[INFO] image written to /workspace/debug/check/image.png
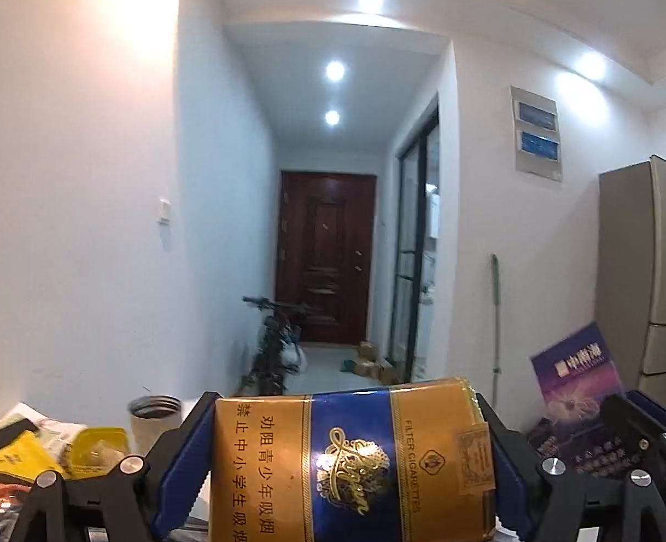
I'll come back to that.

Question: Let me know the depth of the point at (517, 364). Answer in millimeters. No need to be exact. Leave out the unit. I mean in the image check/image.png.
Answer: 1495

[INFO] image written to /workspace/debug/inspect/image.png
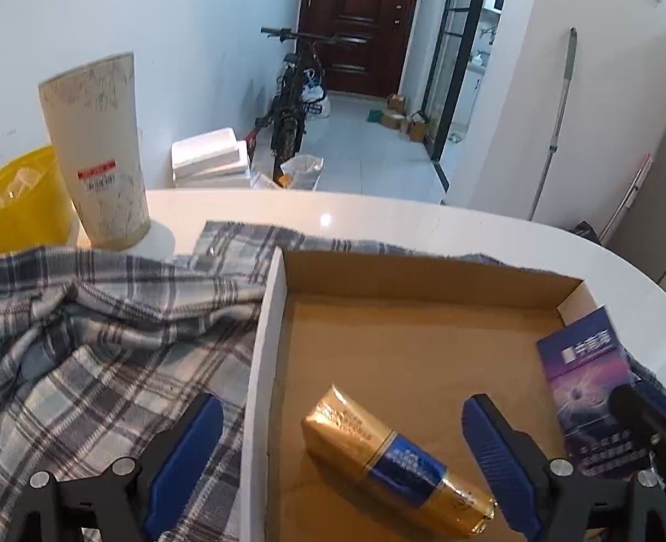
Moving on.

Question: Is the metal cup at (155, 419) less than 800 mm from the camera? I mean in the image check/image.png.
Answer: Yes.

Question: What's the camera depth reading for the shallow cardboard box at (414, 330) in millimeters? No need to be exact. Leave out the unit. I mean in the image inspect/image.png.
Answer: 220

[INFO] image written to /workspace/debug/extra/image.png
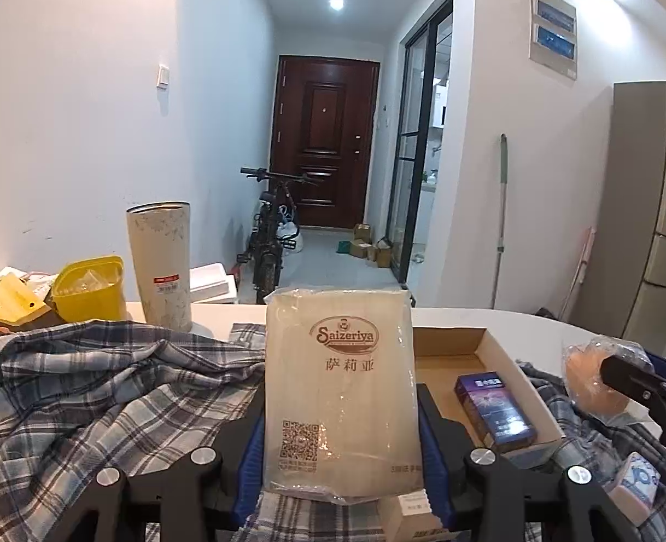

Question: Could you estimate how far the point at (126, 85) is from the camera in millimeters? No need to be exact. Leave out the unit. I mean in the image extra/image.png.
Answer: 799

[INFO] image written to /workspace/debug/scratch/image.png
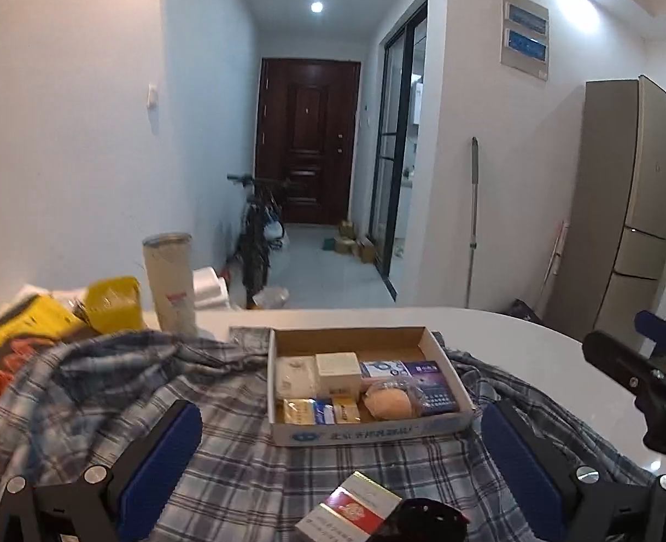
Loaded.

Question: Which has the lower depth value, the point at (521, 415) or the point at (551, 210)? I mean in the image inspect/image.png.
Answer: point at (521, 415)

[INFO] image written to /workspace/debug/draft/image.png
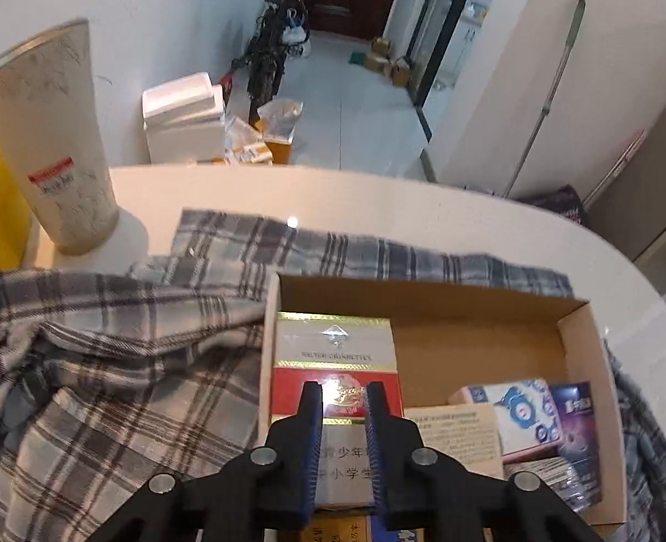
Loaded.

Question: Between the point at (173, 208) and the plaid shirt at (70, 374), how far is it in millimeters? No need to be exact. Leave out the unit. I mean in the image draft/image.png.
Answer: 160

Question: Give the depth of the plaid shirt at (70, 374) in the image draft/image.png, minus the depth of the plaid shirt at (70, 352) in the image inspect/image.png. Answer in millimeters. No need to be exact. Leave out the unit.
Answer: -26

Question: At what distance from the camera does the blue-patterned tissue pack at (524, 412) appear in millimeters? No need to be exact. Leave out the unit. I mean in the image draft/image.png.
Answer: 165

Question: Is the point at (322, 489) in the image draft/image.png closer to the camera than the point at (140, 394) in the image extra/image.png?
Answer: Yes.

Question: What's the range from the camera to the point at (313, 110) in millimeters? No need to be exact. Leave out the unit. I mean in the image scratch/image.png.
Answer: 3832

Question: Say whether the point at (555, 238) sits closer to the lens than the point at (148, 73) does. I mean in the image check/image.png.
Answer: No.

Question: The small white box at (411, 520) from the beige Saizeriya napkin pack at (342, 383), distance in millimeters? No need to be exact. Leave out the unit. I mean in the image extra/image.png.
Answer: 133

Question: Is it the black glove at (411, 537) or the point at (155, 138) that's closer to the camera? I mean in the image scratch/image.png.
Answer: black glove at (411, 537)

